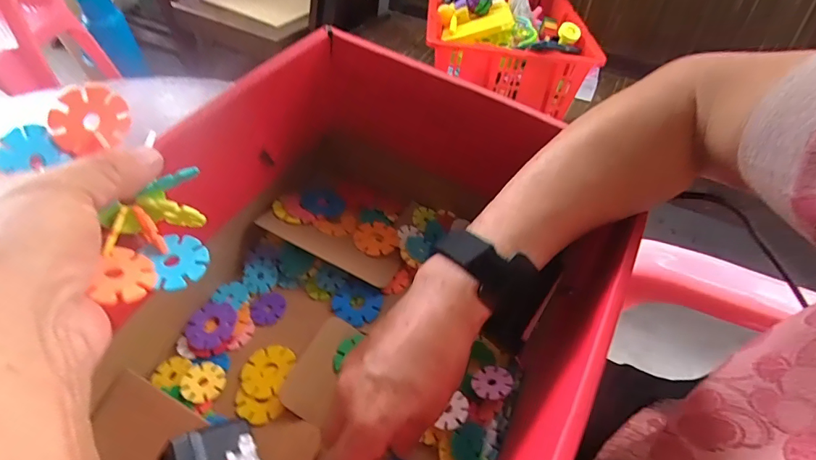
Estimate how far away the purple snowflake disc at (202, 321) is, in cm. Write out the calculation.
Edges: (186, 326), (235, 326)
Actual size ≈ 4.2 cm
Size in pixels = 235 − 186 = 49 px
Focal length ≈ 430 px
Distance = focal length × actual size / size in pixels = 430 × 4.2 / 49 = 36.9 cm
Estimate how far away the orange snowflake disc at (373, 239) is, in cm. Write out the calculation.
Edges: (352, 238), (399, 238)
Actual size ≈ 4.5 cm
Size in pixels = 399 − 352 = 47 px
Distance = focal length × actual size / size in pixels = 430 × 4.5 / 47 = 41.2 cm
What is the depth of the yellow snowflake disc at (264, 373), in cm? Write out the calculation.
Edges: (279, 344), (251, 397)
Actual size ≈ 4.8 cm
Size in pixels = √((279 − 251)² + (397 − 344)²) = 60 px
Distance = focal length × actual size / size in pixels = 430 × 4.8 / 60 = 34.4 cm
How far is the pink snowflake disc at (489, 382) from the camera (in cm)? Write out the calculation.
Edges: (470, 382), (514, 382)
Actual size ≈ 3.5 cm
Size in pixels = 514 − 470 = 44 px
Distance = focal length × actual size / size in pixels = 430 × 3.5 / 44 = 34.2 cm
